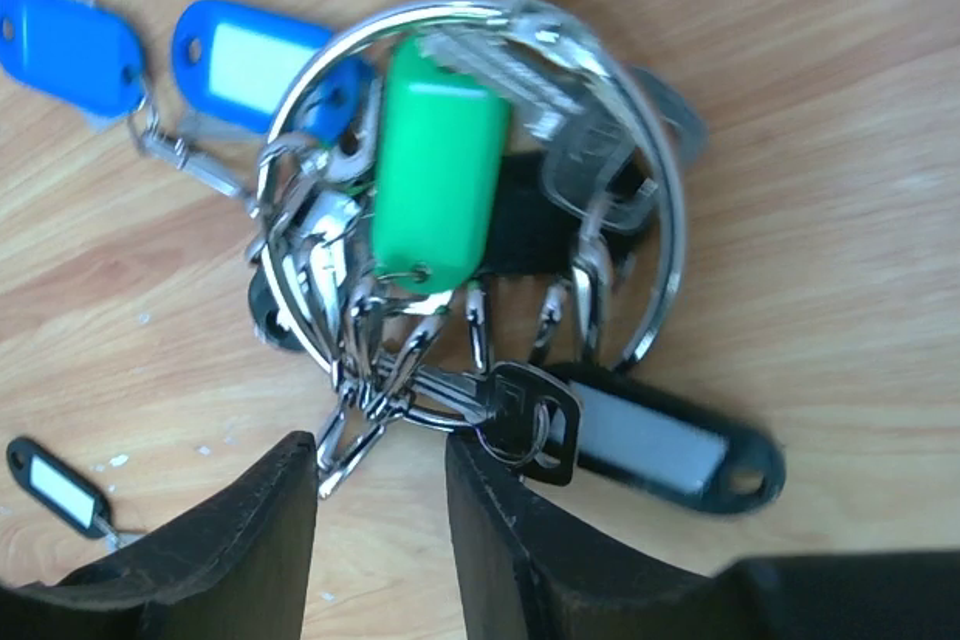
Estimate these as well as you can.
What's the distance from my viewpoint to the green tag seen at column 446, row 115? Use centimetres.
11.4
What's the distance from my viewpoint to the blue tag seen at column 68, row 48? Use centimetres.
15.0
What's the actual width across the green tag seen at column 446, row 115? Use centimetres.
2.1
